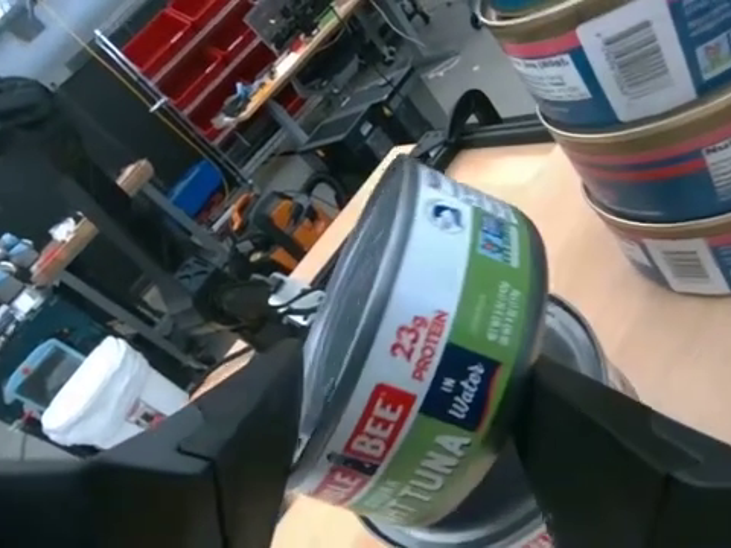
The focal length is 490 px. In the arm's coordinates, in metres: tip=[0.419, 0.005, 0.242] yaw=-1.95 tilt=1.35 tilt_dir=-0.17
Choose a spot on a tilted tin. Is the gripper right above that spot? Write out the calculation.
Tilted tin: at (428, 350)
Where the gripper would land: (409, 360)
Offset right in the image ≈ 0.014 m
Offset up in the image ≈ -0.015 m, ignoring height (the point only appears above the landing spot because of the viewpoint)
Image right, in the arm's axes = (cos(yaw), sin(yaw)) = (cos(-1.95), sin(-1.95)) = (-0.370, -0.929)
Image up, in the arm's axes = (-sin(yaw), cos(yaw)) = (0.929, -0.370)
Move = offset right * image right + offset up * image up = 0.014 * (-0.370, -0.929) + (-0.015) * (0.929, -0.370) = (-0.019, -0.007) m
Target = tip + move = (0.419, 0.005) + (-0.019, -0.007) = (0.400, -0.002) m
Distance to move = sqrt((-0.019)^2 + (-0.007)^2) = 0.02025 m
Lined up (within 0.02 m)? 0.02025 >= 0.02, so no
